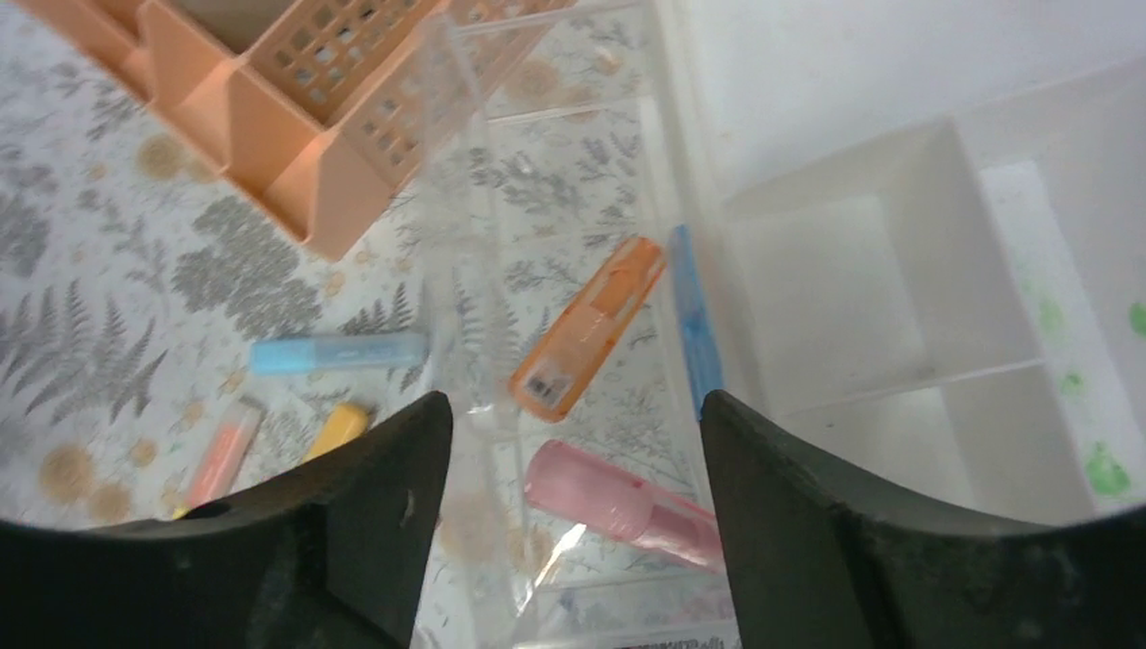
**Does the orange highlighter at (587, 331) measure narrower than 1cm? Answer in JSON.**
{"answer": false}

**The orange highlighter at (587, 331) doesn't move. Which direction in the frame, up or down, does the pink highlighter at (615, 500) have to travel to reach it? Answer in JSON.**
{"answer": "up"}

